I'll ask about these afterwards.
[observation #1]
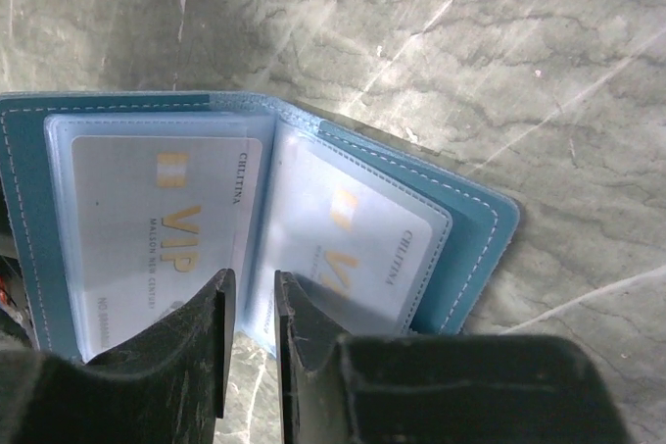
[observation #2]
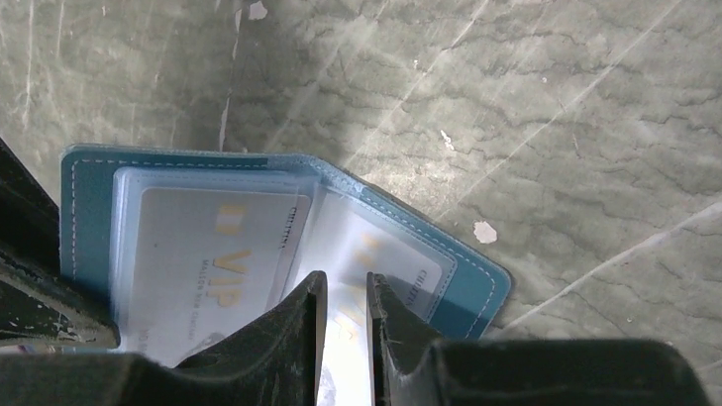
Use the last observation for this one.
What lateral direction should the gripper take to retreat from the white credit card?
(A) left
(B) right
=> (B) right
